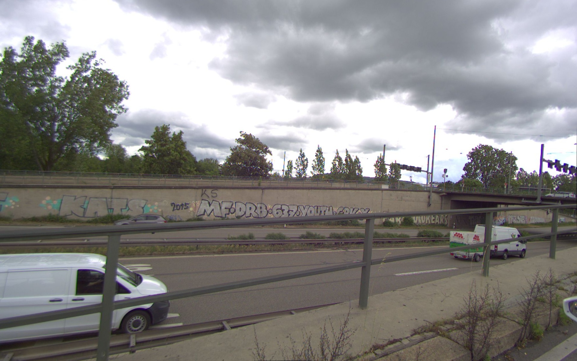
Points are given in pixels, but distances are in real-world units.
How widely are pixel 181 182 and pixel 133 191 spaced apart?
28.7 feet

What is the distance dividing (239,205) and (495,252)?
2570cm

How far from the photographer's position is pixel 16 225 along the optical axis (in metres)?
22.4

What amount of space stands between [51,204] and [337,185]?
32973 mm

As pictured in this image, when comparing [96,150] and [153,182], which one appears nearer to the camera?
[153,182]

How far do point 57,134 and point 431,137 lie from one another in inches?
2407

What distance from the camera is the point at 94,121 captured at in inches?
1491

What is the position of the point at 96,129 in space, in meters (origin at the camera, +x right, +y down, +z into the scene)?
(-27.06, -7.16, 41.24)

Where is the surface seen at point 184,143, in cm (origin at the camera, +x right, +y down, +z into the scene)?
(-1547, -548, 4298)

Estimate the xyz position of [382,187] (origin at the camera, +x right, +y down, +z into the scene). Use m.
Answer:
(15.20, 0.79, 49.02)

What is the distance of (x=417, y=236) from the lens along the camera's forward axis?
3003 centimetres

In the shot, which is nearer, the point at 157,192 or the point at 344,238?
the point at 344,238

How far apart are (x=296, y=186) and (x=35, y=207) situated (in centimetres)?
2710

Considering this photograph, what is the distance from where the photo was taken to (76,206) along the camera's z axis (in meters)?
27.4

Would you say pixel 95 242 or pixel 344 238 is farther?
pixel 344 238

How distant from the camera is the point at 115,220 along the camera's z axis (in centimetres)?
2865

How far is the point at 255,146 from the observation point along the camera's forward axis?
47086 mm

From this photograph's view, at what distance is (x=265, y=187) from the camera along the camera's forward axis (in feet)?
123

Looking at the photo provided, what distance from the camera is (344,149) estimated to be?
69078 millimetres

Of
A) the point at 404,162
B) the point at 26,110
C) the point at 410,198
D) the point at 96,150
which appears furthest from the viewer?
the point at 404,162

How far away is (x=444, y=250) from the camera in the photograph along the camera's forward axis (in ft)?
73.8

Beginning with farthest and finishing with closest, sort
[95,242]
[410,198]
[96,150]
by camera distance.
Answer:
[410,198] → [96,150] → [95,242]

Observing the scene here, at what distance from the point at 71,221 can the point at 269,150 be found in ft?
94.9
